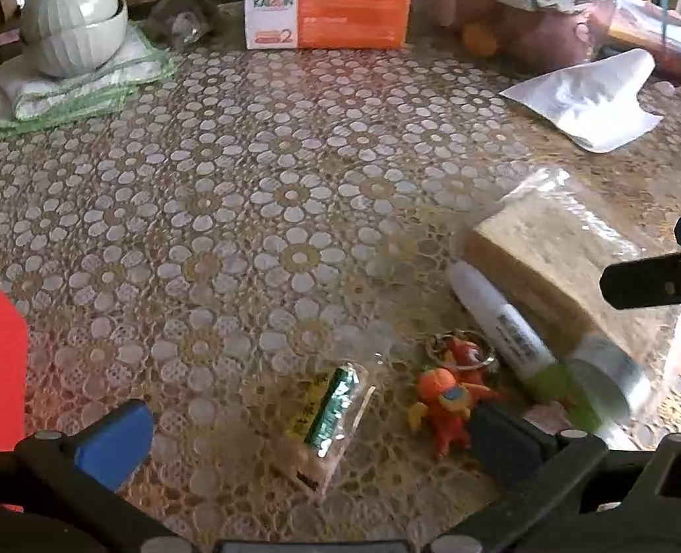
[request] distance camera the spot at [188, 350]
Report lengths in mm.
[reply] about 211 mm
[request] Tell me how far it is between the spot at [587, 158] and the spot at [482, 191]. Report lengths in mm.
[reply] about 106 mm
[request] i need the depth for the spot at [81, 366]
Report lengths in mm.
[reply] about 201 mm
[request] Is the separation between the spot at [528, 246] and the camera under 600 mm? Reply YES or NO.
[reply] YES
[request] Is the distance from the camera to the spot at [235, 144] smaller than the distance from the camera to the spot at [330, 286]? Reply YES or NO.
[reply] NO
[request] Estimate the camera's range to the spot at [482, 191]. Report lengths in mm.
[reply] about 286 mm
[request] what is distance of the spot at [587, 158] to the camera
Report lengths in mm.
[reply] about 320 mm
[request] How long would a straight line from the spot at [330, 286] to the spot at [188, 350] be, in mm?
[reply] about 73 mm
